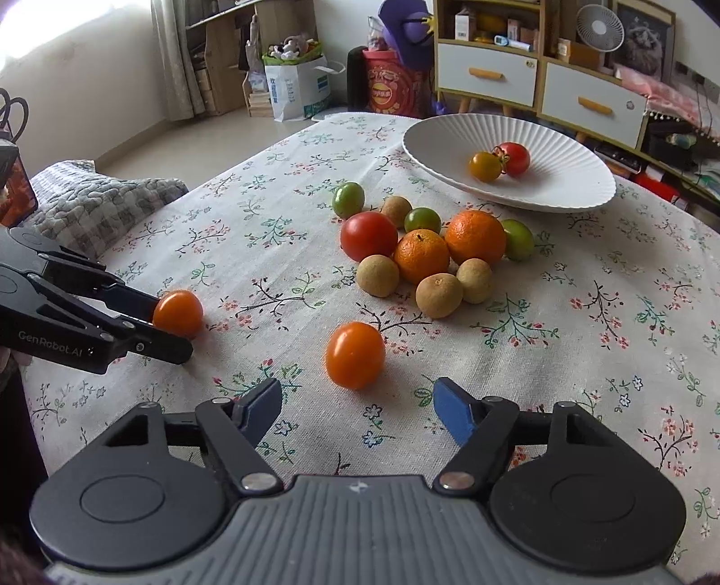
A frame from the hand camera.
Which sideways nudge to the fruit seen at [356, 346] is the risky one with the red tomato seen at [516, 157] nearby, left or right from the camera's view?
right
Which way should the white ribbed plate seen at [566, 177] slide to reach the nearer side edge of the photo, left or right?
right
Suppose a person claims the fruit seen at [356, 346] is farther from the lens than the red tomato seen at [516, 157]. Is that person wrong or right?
wrong
